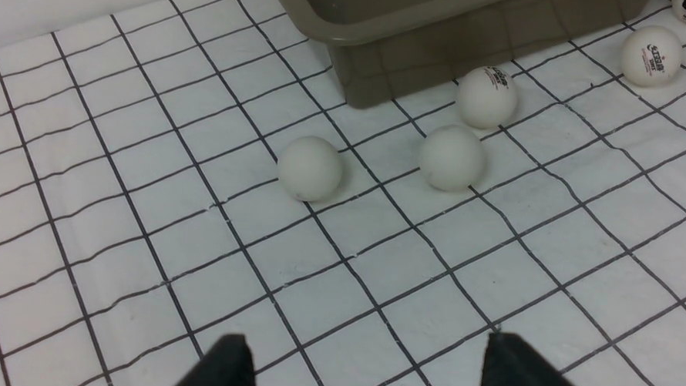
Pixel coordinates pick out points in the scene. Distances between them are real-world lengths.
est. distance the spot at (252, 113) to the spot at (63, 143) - 131 mm.
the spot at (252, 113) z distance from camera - 494 mm.
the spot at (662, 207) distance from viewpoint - 420 mm.
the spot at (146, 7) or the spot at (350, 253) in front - The spot at (350, 253).
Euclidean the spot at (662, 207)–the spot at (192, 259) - 285 mm.
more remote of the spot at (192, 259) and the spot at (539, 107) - The spot at (539, 107).
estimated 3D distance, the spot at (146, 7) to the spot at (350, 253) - 304 mm.
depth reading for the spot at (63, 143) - 485 mm.
